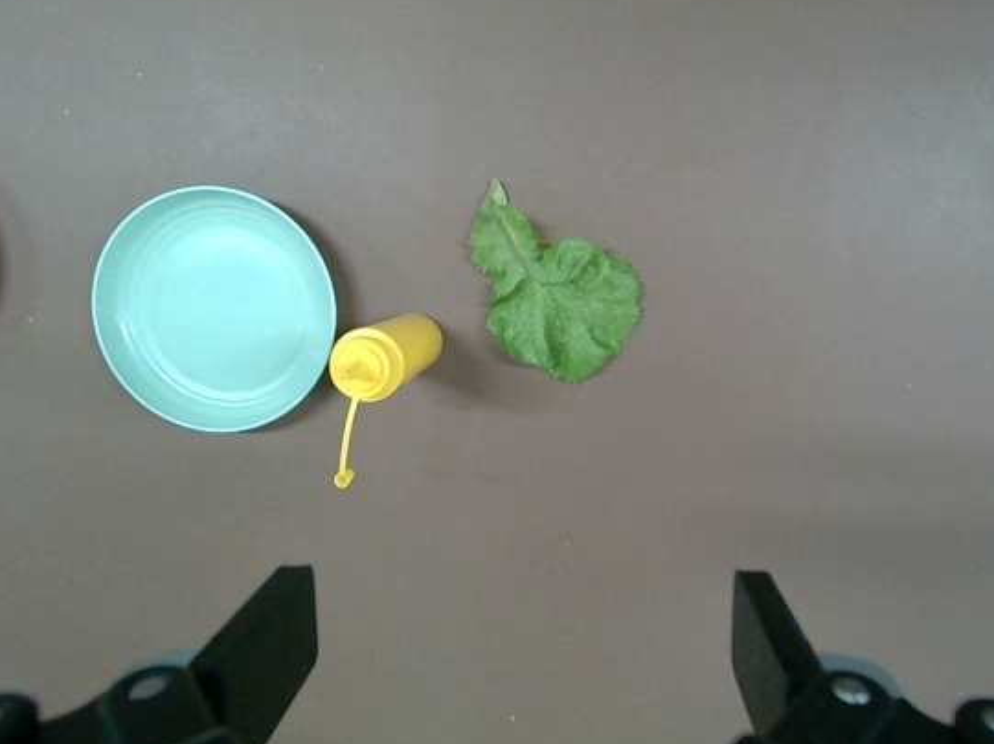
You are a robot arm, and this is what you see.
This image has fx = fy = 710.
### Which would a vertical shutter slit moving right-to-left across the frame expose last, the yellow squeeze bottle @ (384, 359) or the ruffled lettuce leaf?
the yellow squeeze bottle

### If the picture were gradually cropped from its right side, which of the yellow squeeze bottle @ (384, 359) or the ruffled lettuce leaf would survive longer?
the yellow squeeze bottle

